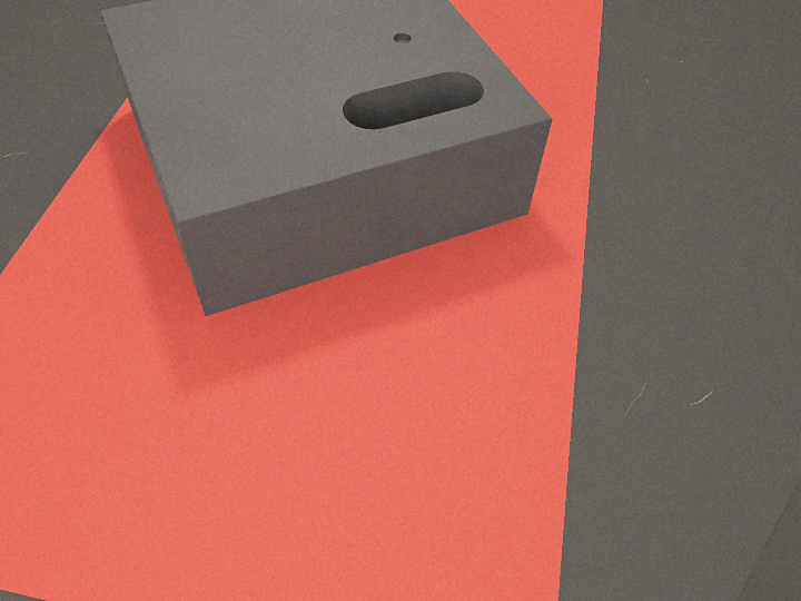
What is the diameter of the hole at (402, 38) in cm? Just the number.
1

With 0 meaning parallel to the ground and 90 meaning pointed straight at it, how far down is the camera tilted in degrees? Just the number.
53

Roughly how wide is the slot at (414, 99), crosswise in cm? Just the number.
3

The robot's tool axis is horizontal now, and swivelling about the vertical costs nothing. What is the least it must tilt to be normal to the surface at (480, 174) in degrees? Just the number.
0

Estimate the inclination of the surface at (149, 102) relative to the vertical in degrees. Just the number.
90

